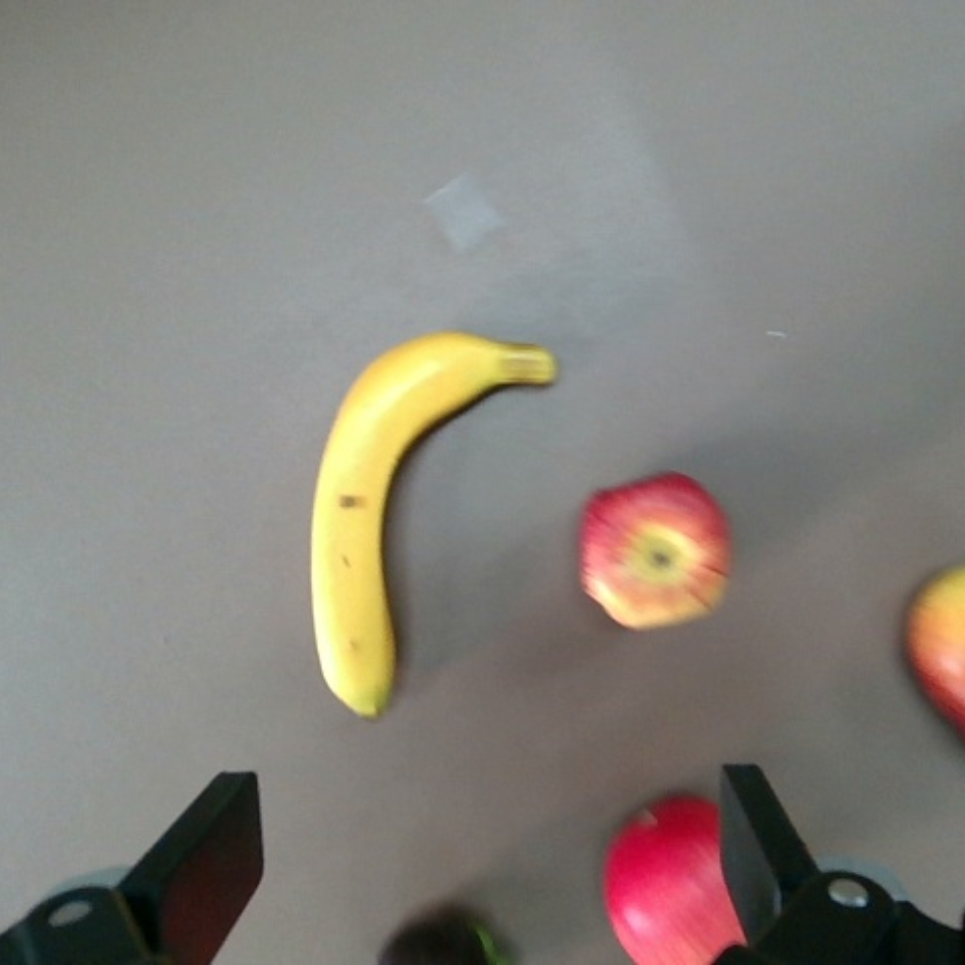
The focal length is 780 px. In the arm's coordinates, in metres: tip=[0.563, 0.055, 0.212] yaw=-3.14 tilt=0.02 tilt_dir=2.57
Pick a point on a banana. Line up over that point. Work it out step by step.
Banana: pixel (372, 515)
Going straight down, the gripper lands at: (516, 573)
Error right in the image ~ -0.062 m
Error up in the image ~ 0.035 m
Image right, in the arm's axes = (cos(yaw), sin(yaw)) = (cos(-3.14), sin(-3.14)) = (-1.000, -0.002)
Image up, in the arm's axes = (-sin(yaw), cos(yaw)) = (0.002, -1.000)
Move = error right * image right + error up * image up = -0.062 * (-1.000, -0.002) + 0.035 * (0.002, -1.000) = (0.062, -0.035) m
Target = tip + move = (0.563, 0.055) + (0.062, -0.035) = (0.625, 0.020) m
Length of the move = sqrt(0.062**2 + (-0.035)**2) = 0.071 m
Lined up to begin with (within 0.02 m)? 0.071 >= 0.02, so no
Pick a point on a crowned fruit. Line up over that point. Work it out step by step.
Crowned fruit: pixel (672, 885)
Going straight down, the gripper lands at: (516, 573)
Error right in the image ~ 0.066 m
Error up in the image ~ -0.127 m
Image right, in the arm's axes = (cos(yaw), sin(yaw)) = (cos(-3.14), sin(-3.14)) = (-1.000, -0.002)
Image up, in the arm's axes = (-sin(yaw), cos(yaw)) = (0.002, -1.000)
Move = error right * image right + error up * image up = 0.066 * (-1.000, -0.002) + (-0.127) * (0.002, -1.000) = (-0.066, 0.127) m
Target = tip + move = (0.563, 0.055) + (-0.066, 0.127) = (0.497, 0.182) m
Length of the move = sqrt((-0.066)**2 + 0.127**2) = 0.143 m
Lined up to begin with (within 0.02 m)? 0.143 >= 0.02, so no
